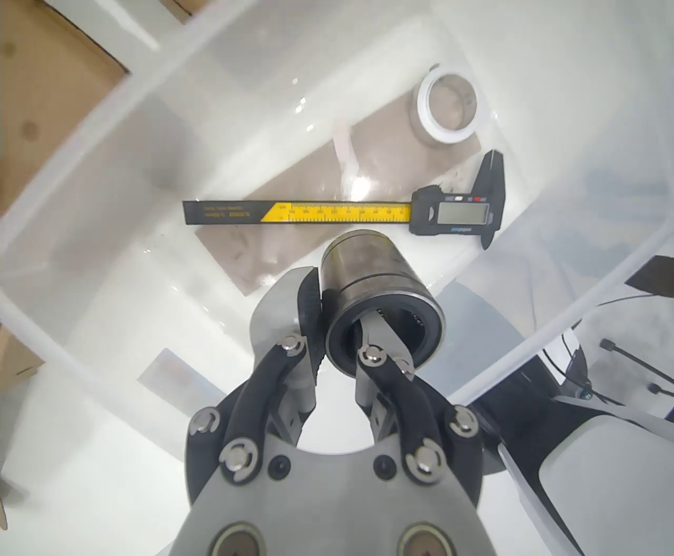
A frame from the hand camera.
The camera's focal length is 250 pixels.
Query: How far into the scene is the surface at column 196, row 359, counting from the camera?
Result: 210 mm
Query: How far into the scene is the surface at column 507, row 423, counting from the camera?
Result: 625 mm
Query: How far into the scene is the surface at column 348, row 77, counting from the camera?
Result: 165 mm
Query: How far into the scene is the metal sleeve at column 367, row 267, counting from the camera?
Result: 125 mm
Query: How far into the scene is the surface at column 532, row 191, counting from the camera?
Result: 203 mm
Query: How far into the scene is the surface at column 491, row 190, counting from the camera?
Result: 186 mm
